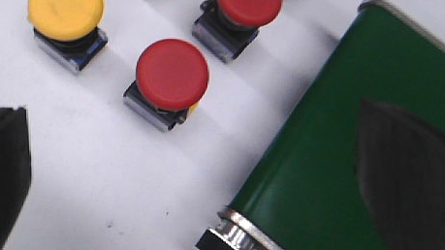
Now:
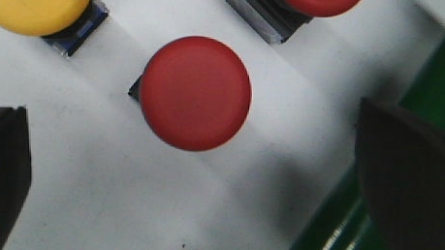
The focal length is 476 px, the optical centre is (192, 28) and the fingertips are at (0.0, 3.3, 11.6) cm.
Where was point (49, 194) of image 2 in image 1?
[63, 175]
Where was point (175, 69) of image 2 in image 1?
[158, 57]
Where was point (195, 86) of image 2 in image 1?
[172, 68]
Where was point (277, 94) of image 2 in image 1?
[233, 99]
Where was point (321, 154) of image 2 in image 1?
[265, 141]
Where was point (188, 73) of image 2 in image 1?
[167, 60]
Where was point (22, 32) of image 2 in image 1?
[57, 38]
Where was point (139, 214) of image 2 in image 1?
[132, 190]
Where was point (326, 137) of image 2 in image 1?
[269, 129]
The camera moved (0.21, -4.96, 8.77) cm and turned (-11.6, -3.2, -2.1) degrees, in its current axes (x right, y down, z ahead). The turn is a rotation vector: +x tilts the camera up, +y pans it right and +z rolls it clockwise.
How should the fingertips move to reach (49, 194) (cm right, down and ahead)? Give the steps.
In image 1: (63, 175)
Lens distortion: small
Corrected for the turn = (63, 175) rotated by (11.6, 3.2, 2.1) degrees = (92, 69)
Parallax in y = 69 - 194 = -125 px
Pixels from centre = 69 - 28 = 41 px
Depth = (focal length * move down - pixels from centre * move ahead) / parallax = (476 * (-4.96) - 41 * 8.77) / (-125) = (-2360.96 - 359.57) / (-125) = -2720.53 / (-125) = 21.8 cm
Right of the camera = (x - centre x) * depth / focal length = (49 - 192) * 21.8 / 476 = -6.5 cm
Down from the camera = (y - centre y) * depth / focal length = (194 - 28) * 21.8 / 476 = 7.6 cm
Offset = (right, down, depth) - fingertips = (-6.5, 7.6, 21.8) - (0.0, 3.3, 11.6) = (-6.5, 4.3, 10.2) cm
Between the fingers? no
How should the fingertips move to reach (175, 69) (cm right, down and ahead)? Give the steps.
In image 1: (158, 57)
Lens distortion: small
Corrected for the turn = (158, 57) rotated by (11.6, 3.2, 2.1) degrees = (185, -41)
Parallax in y = -41 - 69 = -110 px
Pixels from centre = -41 - 28 = -69 px
Depth = (focal length * move down - pixels from centre * move ahead) / parallax = (476 * (-4.96) - (-69) * 8.77) / (-110) = (-2360.96 - (-605.13)) / (-110) = -1755.83 / (-110) = 16.0 cm
Right of the camera = (x - centre x) * depth / focal length = (175 - 192) * 16.0 / 476 = -0.6 cm
Down from the camera = (y - centre y) * depth / focal length = (69 - 28) * 16.0 / 476 = 1.4 cm
Offset = (right, down, depth) - fingertips = (-0.6, 1.4, 16.0) - (0.0, 3.3, 11.6) = (-0.6, -1.9, 4.4) cm
Between the fingers? no
